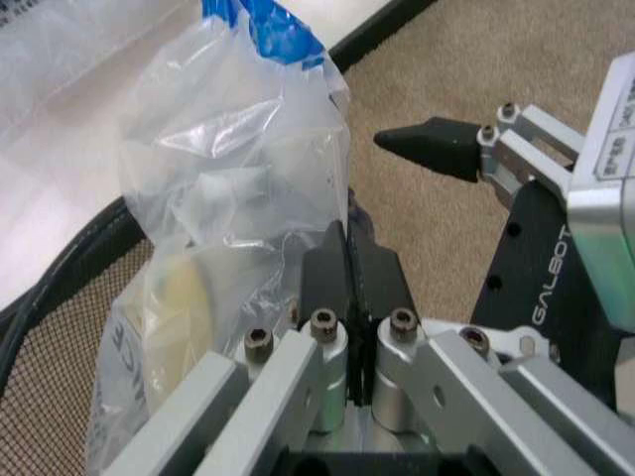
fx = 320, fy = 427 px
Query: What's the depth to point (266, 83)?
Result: Looks like 0.182 meters.
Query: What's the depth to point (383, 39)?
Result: Looks like 0.553 meters.
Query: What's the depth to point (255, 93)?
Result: Looks like 0.179 meters.
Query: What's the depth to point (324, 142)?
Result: Looks like 0.163 meters.
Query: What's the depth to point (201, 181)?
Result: Looks like 0.170 meters.
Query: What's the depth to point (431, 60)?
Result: Looks like 0.542 meters.
